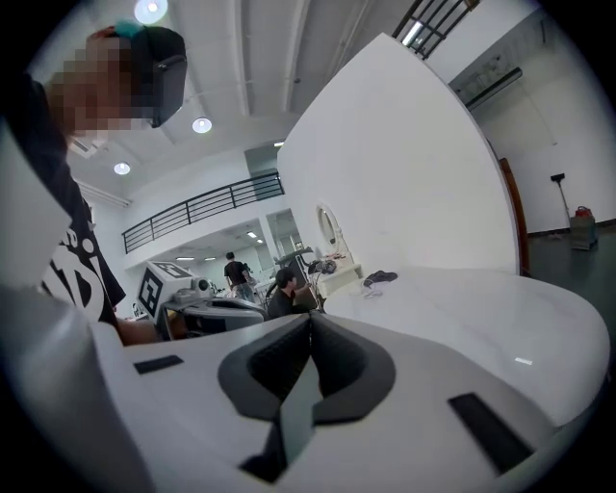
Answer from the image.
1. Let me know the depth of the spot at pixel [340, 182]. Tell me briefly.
4.4 feet from the camera.
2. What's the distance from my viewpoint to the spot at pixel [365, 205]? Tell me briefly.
It's 3.6 feet away.
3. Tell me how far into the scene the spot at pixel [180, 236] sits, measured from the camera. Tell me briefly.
I'd say 11.4 feet.
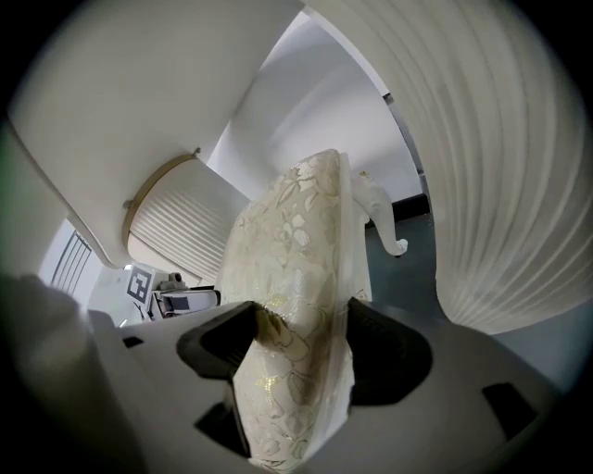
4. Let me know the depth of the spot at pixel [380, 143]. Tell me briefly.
1.2 feet from the camera.
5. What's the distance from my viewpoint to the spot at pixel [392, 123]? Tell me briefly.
It's 1.0 feet away.
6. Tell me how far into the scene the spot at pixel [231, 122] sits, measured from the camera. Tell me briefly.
I'd say 1.4 feet.
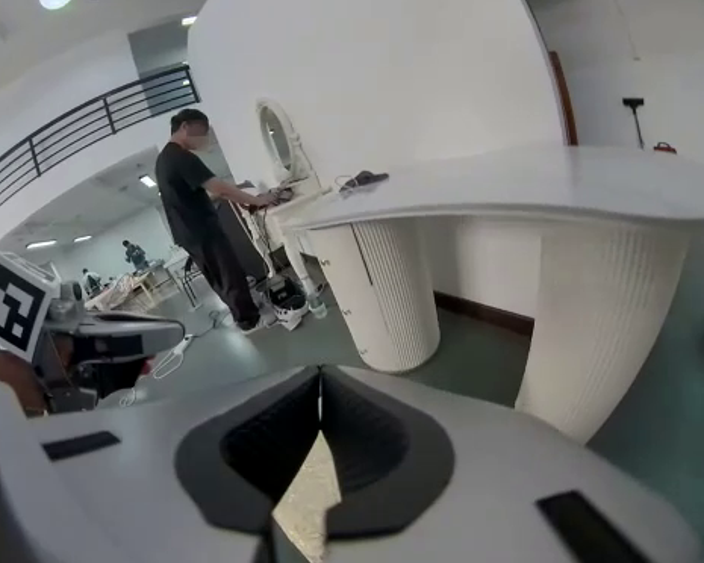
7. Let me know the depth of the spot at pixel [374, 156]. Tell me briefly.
3.3 feet from the camera.
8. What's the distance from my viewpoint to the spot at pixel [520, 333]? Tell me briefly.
It's 3.0 feet away.
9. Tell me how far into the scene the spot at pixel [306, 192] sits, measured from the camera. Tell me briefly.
I'd say 4.8 feet.
